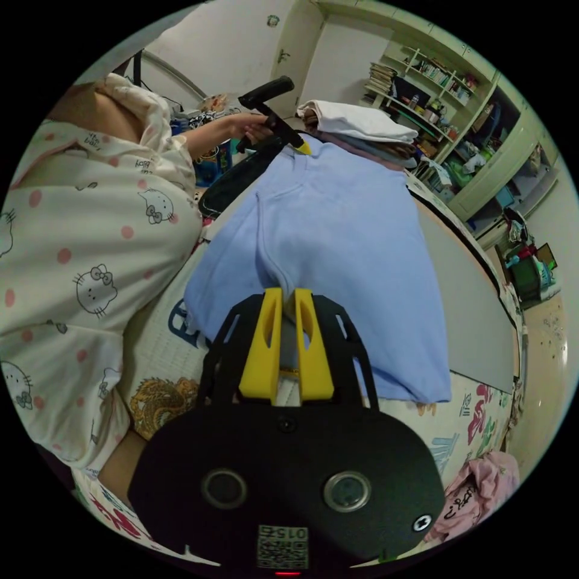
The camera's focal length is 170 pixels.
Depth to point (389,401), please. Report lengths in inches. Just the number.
10.6
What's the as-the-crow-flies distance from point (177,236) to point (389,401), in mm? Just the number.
504
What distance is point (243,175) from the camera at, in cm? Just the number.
41.5
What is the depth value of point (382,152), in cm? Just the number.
63.7
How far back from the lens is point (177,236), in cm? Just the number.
24.9
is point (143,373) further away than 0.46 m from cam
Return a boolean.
false
